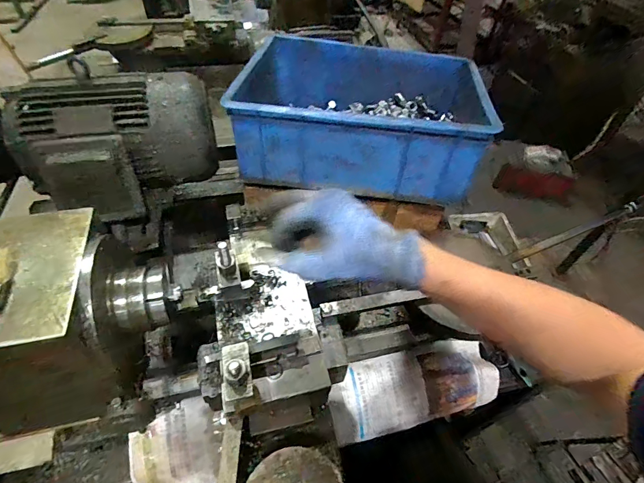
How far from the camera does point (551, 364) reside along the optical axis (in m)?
0.30

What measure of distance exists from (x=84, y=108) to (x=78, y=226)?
27.7 cm

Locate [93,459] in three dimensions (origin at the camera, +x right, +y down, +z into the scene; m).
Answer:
(-0.320, 0.305, 0.507)

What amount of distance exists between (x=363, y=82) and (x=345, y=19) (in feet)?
2.12

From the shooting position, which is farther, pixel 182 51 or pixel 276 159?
pixel 182 51

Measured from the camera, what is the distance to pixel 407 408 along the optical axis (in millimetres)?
545

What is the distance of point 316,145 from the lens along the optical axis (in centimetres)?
55.9

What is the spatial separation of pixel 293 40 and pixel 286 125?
0.962ft

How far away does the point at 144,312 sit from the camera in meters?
0.39

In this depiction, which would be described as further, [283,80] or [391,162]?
[283,80]

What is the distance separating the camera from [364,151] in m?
0.56

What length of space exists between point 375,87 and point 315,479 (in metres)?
0.70

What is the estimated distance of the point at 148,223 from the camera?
67.0cm

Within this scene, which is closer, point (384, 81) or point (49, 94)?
point (49, 94)

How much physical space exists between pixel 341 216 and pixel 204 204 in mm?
1094

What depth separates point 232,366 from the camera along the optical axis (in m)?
0.33

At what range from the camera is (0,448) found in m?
0.47

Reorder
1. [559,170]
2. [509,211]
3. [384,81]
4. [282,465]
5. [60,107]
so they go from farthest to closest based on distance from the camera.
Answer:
[509,211] → [559,170] → [384,81] → [60,107] → [282,465]

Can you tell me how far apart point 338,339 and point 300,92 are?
0.55 m

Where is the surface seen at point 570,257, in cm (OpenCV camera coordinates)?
(107.5, 7.2, 156.8)

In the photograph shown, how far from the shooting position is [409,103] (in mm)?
735

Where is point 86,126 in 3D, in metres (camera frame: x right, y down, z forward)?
(-0.364, -0.178, 0.560)

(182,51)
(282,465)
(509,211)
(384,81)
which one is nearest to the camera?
(282,465)
